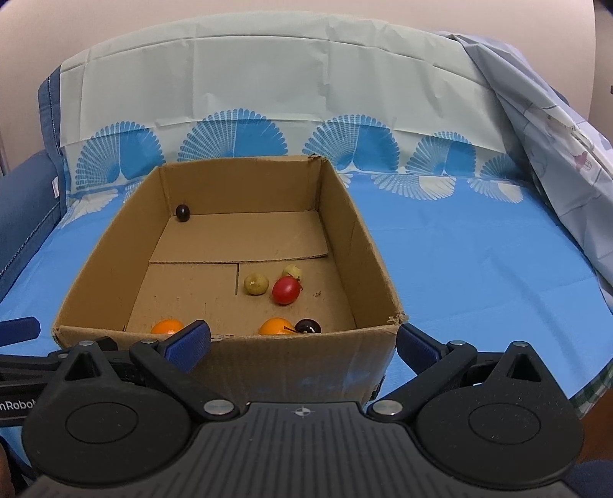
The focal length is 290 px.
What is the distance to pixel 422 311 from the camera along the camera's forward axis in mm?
362

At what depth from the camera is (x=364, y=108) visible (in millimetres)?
648

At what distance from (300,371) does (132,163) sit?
675 millimetres

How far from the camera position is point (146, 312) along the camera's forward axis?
1.027ft

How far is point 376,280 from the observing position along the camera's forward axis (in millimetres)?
243

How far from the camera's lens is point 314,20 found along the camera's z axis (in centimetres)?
52.8

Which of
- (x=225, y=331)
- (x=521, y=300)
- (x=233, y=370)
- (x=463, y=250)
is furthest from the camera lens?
(x=463, y=250)

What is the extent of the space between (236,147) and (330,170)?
1.084 feet

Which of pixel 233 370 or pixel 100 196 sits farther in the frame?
pixel 100 196

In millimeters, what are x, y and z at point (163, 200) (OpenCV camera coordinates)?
(-243, -98, 447)

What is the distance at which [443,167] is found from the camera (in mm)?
757

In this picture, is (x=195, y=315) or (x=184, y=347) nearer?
(x=184, y=347)

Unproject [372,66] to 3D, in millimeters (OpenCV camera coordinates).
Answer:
(177, -488, 599)

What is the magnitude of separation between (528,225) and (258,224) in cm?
65.1

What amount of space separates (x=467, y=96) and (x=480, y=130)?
0.376 ft

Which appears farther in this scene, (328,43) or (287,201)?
(328,43)

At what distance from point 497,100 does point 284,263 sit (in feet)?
2.883

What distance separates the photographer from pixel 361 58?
0.587 meters

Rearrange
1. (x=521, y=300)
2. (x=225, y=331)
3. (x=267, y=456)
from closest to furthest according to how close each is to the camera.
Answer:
(x=267, y=456) < (x=225, y=331) < (x=521, y=300)

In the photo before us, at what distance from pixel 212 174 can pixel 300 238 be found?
0.183 metres

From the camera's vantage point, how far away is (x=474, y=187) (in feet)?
2.312

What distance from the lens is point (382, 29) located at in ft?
1.822

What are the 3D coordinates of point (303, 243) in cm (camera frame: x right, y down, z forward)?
(0.0, -2.0, 42.7)
